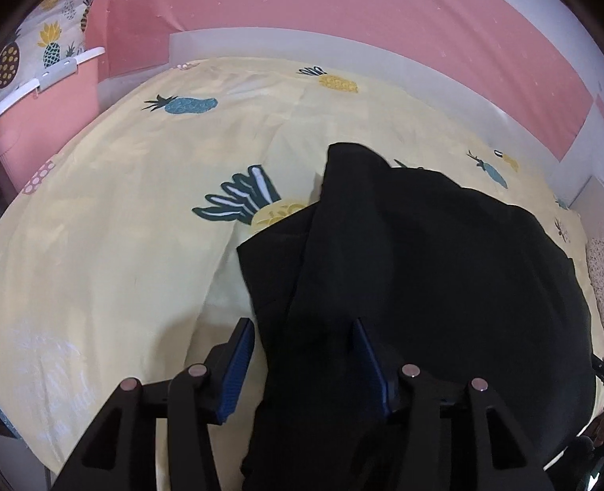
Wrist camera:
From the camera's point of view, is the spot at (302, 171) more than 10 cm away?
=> yes
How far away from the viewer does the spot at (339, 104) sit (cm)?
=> 49.1 cm
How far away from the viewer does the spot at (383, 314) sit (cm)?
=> 13.5 cm
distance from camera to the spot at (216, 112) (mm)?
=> 364 mm
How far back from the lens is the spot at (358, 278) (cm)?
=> 14.1 cm
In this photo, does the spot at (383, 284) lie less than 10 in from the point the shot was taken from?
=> yes
